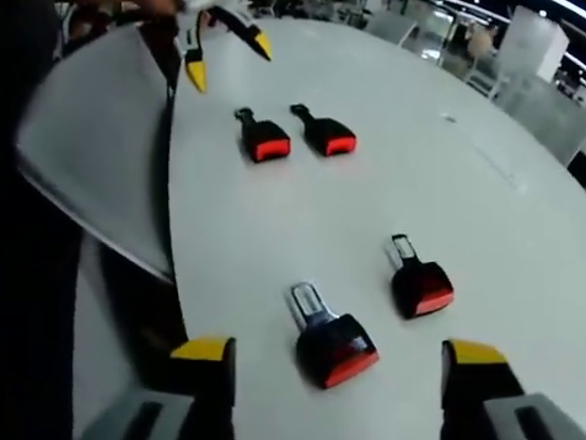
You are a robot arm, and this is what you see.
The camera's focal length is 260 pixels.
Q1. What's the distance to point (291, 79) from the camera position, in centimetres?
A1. 53.3 cm

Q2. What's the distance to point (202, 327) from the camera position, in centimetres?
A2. 18.6 cm

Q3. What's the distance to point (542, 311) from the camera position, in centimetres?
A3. 20.1 cm

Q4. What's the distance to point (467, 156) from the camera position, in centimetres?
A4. 40.4 cm

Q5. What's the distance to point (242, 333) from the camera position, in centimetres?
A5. 18.7 cm

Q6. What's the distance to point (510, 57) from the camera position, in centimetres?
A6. 210.8 cm

